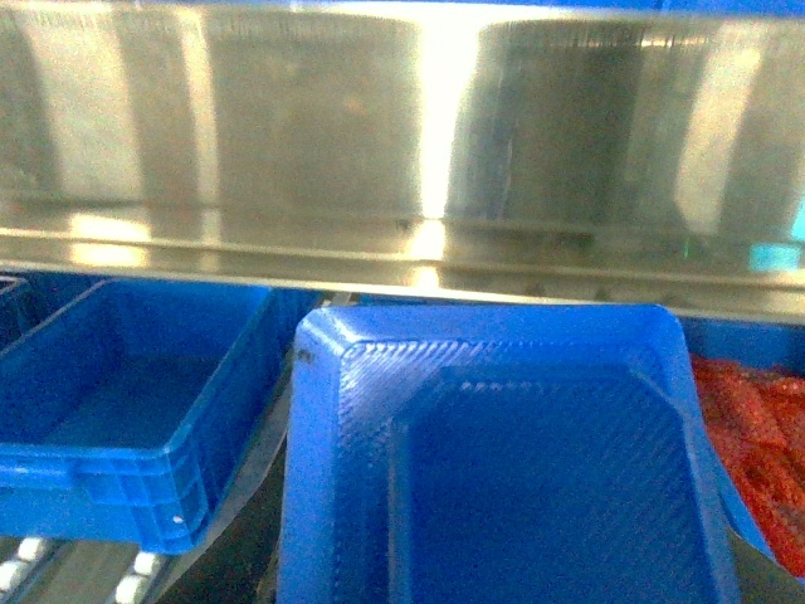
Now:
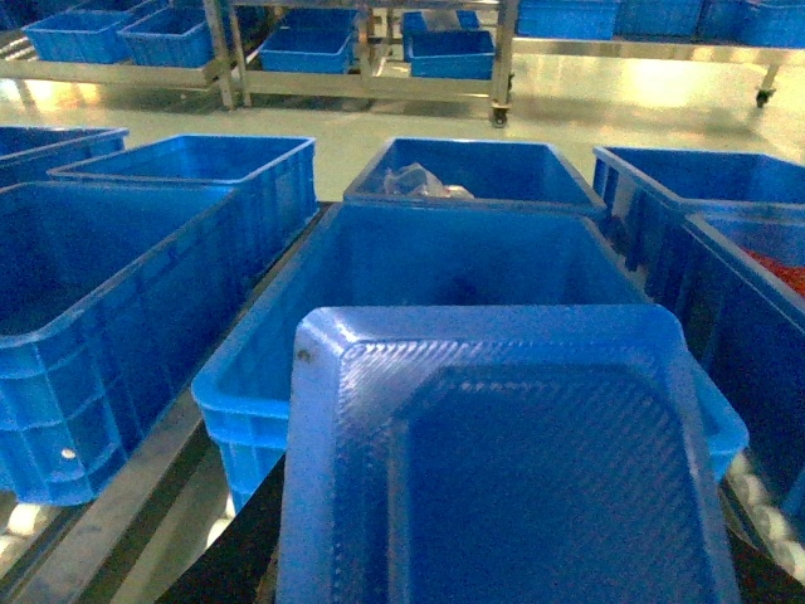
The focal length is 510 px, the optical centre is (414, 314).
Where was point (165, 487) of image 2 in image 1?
hidden
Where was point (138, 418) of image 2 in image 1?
[217, 484]
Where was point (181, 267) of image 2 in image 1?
[242, 367]
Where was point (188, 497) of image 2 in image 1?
hidden
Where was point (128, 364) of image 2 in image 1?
[212, 450]
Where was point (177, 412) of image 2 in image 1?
[243, 481]
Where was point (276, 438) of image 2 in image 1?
hidden
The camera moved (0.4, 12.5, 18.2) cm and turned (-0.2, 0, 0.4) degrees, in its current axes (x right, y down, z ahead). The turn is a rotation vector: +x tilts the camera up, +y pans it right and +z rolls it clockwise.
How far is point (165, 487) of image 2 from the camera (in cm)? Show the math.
Same point in image 1: hidden, so can't triangulate
Estimated depth ≈ 42.5 cm
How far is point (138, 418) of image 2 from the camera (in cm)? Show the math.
Same point in image 1: (217, 484)
Lens distortion: small
With the camera's turn undone = (217, 484) rotated by (0.2, 0, -0.4) degrees = (218, 483)
Disparity in x = 218 - 138 = 80 px
Pixels from centre = 218 - 414 = -196 px
Depth = (focal length * move right - pixels from centre * move ahead) / disparity = (510 * 0.4 - (-196) * 18.2) / 80 = (204 - (-3567.2)) / 80 = 3771.2 / 80 = 47.1 cm
